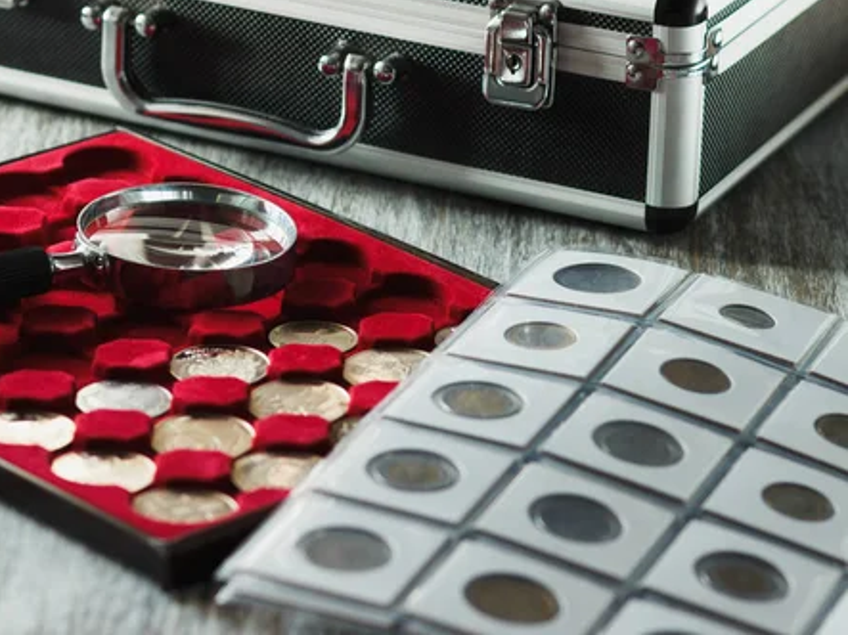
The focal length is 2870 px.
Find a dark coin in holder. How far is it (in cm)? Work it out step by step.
Position in the image: (345, 549)
Opposite edges: (297, 544), (391, 553)
Span in pixels = √((391 − 297)² + (553 − 544)²) = 94 px
Physical span ≈ 2.6 cm
Depth = focal length × physical span / span in pixels = 2870 × 2.6 / 94 = 79.4 cm
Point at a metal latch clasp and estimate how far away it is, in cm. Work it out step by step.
Position in the image: (521, 52)
Opposite edges: (519, 108), (521, 0)
Span in pixels = √((521 − 519)² + (108 − 0)²) = 108 px
Physical span ≈ 3.9 cm
Depth = focal length × physical span / span in pixels = 2870 × 3.9 / 108 = 103.6 cm
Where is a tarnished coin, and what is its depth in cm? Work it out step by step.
Position in the image: (106, 469)
Opposite edges: (50, 465), (154, 473)
Span in pixels = √((154 − 50)² + (473 − 465)²) = 104 px
Physical span ≈ 3.1 cm
Depth = focal length × physical span / span in pixels = 2870 × 3.1 / 104 = 85.5 cm
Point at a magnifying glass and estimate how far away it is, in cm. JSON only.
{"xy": [102, 257], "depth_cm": 95.1}
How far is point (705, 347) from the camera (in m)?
0.89
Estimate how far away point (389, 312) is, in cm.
96.1
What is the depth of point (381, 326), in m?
0.95
